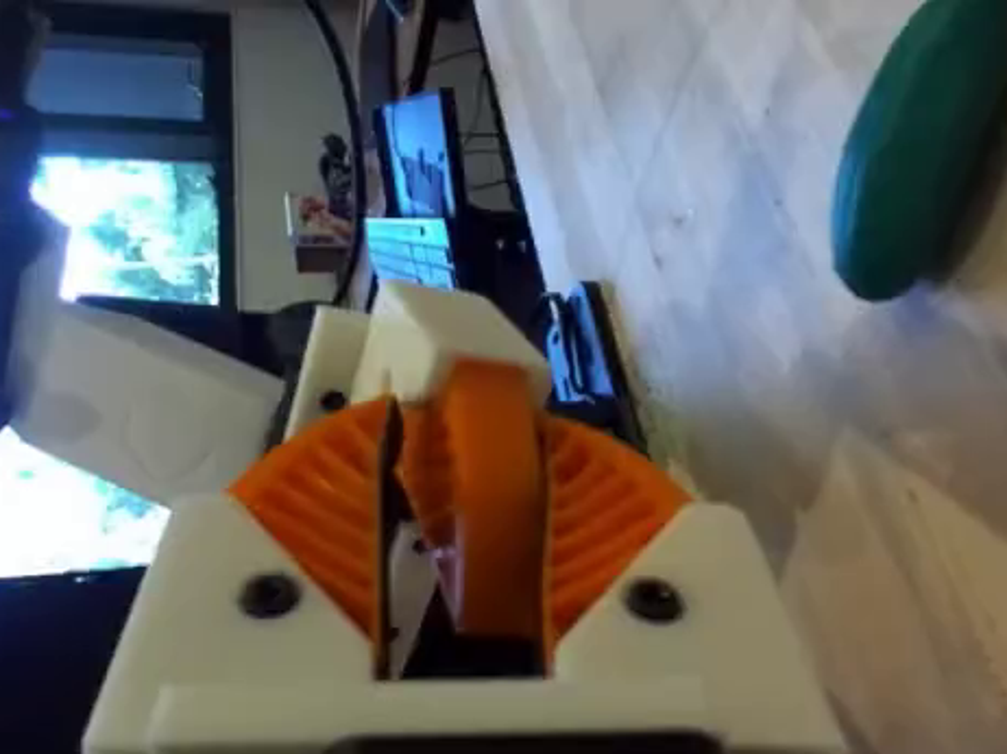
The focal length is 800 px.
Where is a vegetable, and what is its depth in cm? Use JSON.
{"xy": [929, 142], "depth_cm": 21.3}
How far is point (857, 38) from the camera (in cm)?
26.7
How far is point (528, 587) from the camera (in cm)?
16.0
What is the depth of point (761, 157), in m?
0.32
